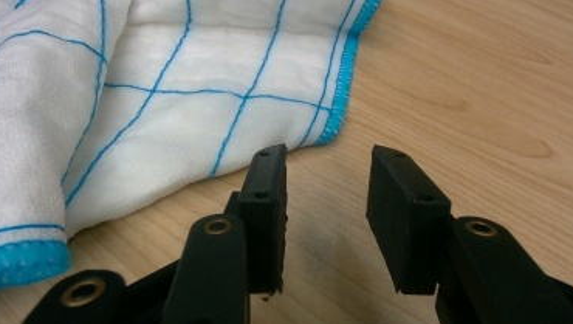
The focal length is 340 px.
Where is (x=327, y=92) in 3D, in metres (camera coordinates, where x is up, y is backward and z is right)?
(0.034, -0.163, 0.020)

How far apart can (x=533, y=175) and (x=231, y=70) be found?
0.149 m

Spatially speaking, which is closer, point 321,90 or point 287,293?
point 287,293

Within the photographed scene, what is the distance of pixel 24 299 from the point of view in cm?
11.5

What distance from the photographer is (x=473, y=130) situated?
15.5cm

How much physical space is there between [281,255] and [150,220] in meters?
0.070

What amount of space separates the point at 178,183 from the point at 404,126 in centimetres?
10.3

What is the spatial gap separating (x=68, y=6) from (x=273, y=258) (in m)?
0.149

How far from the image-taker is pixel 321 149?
5.84 inches

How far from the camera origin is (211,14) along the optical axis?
182 mm

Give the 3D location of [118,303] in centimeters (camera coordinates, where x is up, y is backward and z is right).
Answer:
(-2.4, -5.7, -2.8)

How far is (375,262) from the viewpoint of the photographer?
0.402 ft

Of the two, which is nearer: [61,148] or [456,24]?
[61,148]

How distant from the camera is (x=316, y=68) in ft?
0.570

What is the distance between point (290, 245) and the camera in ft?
0.411

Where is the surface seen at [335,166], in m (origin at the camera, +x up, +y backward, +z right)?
(-0.002, -0.143, 0.021)

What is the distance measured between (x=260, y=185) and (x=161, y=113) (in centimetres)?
8.9

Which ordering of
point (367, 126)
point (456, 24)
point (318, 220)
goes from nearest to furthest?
point (318, 220), point (367, 126), point (456, 24)

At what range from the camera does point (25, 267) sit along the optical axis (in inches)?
3.62

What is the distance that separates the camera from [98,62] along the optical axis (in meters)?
0.145

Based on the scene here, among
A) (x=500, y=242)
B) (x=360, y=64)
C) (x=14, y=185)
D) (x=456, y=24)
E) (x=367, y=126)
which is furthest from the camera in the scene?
(x=456, y=24)

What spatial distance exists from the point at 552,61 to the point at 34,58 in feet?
0.814
